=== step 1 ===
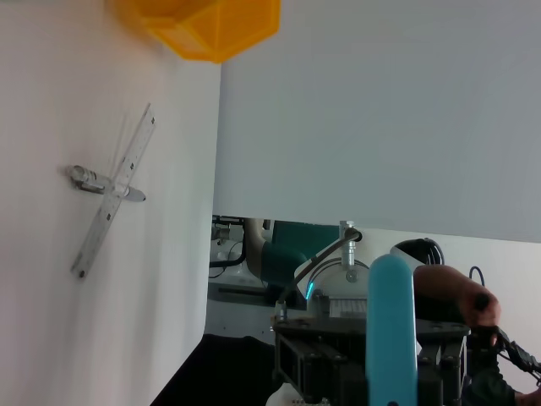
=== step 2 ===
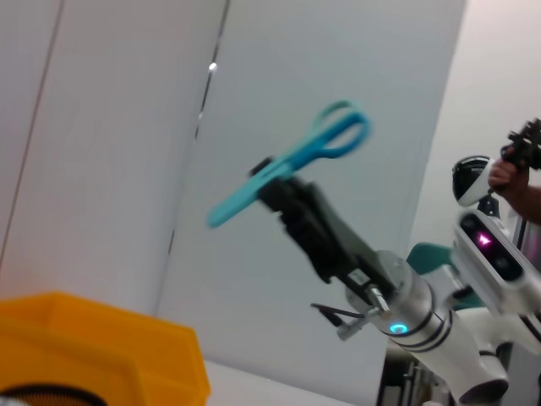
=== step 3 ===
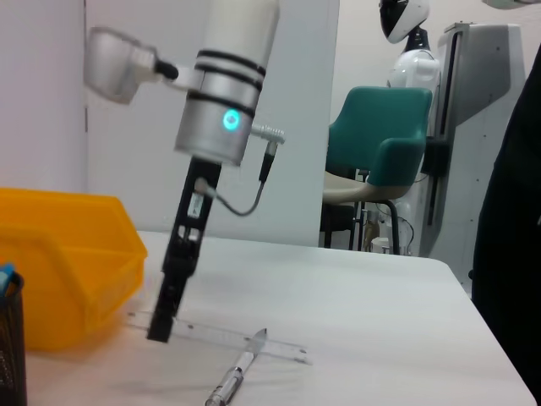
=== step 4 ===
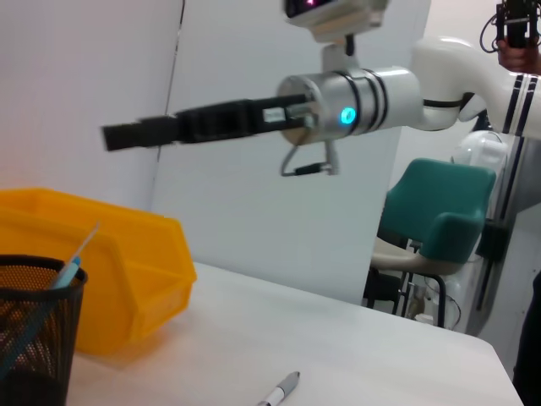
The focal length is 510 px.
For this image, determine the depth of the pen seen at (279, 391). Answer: 46.7 cm
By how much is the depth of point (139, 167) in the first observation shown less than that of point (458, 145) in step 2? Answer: 186.6 cm
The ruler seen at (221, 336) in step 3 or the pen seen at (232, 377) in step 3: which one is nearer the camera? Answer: the pen
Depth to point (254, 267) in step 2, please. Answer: 89.1 cm
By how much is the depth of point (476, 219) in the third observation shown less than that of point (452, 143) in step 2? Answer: 38.1 cm
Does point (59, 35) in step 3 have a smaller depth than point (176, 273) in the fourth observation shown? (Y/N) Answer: N
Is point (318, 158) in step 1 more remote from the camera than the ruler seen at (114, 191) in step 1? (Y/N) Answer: Y
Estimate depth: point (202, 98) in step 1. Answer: 71.8 cm
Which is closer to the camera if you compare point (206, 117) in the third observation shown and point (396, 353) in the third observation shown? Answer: point (206, 117) in the third observation shown
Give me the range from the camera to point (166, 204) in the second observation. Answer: 88.8 cm
